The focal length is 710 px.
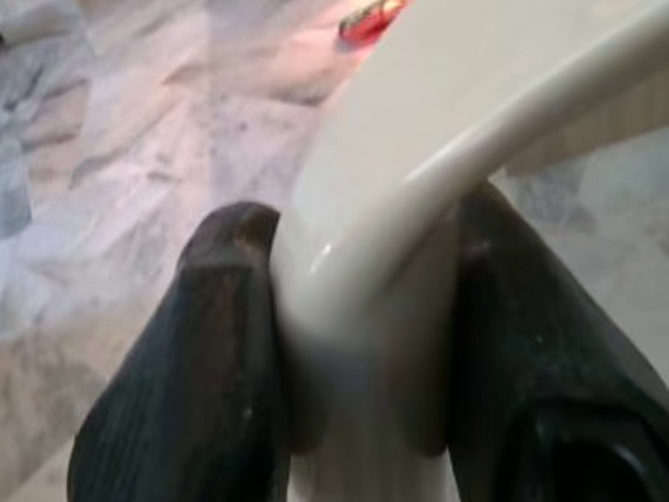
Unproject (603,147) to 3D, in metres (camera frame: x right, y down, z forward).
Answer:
(0.445, -0.172, 1.218)

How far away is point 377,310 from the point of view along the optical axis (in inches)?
2.60

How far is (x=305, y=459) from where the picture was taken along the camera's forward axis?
8.1 cm

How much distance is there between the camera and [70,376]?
126.2 cm

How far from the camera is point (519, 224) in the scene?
0.10 m

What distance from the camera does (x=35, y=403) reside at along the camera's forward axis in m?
1.24

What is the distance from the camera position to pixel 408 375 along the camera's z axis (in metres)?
0.07

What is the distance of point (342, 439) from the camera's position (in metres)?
0.08

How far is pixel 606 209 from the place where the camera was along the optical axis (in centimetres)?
112.6

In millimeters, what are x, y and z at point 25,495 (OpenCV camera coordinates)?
(-490, 390, 1104)

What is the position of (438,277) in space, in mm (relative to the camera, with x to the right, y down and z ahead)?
(10, 2, 68)

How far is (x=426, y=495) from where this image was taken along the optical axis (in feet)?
0.30

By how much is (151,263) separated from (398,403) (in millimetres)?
1391
